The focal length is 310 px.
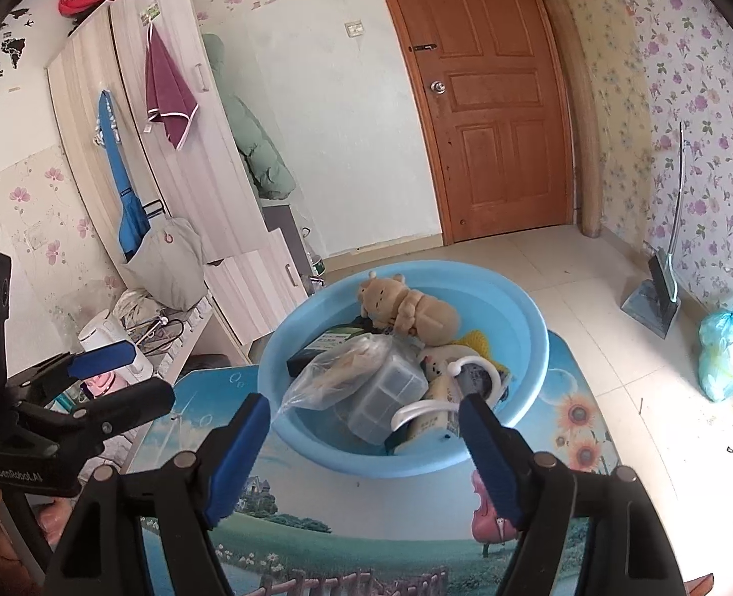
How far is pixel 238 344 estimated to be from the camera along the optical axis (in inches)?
47.03

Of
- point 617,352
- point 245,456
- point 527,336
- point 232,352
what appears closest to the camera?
point 245,456

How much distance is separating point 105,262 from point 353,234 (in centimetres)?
128.0

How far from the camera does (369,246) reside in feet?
5.75

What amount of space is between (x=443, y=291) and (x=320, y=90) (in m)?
1.40

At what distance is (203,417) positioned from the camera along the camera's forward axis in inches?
14.08

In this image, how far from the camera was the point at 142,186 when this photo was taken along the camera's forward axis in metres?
0.77

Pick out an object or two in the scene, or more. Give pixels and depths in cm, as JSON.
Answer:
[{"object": "plush toy", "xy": [409, 311], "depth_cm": 28.2}]

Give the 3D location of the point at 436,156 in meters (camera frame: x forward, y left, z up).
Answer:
(1.460, -0.360, 0.736)

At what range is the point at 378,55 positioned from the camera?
1.16 metres

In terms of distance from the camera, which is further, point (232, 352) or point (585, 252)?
point (585, 252)

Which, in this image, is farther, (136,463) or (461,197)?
(461,197)

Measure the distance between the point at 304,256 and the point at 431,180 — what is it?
0.77 m

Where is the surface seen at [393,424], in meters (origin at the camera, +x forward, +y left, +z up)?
(0.181, -0.017, -0.078)

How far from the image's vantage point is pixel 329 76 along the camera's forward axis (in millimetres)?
1222

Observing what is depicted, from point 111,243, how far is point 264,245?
2.274 feet

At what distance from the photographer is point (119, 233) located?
75.4 cm

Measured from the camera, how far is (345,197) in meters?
1.59
